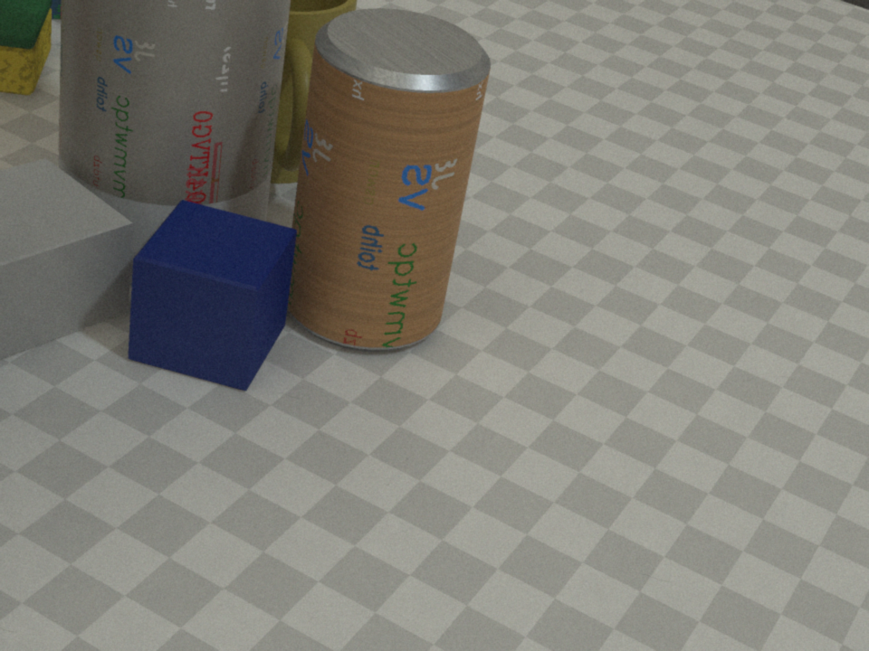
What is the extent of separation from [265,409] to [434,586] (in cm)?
10.5

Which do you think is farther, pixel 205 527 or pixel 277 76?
pixel 277 76

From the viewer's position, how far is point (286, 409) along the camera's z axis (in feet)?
1.813

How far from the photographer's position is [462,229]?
2.244 ft

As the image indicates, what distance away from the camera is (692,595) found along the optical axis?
0.504 m

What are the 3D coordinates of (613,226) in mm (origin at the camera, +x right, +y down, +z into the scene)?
(86, -48, 709)

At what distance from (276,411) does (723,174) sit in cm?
32.7

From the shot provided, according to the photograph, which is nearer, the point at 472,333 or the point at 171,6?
the point at 171,6

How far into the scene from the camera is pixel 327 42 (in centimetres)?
53.7

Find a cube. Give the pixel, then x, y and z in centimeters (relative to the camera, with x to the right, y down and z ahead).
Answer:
(210, 294), at (-8.1, -1.1, 53.6)

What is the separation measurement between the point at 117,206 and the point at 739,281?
28.6 centimetres

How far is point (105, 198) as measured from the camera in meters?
0.584

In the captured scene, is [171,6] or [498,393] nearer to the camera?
[171,6]

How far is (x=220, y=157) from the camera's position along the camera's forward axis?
1.897ft

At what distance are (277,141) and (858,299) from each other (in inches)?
11.00

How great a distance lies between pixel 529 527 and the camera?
1.703 ft

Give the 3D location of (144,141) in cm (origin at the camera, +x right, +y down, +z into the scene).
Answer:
(-11.1, -7.1, 56.6)

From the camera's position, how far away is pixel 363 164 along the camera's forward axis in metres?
0.540
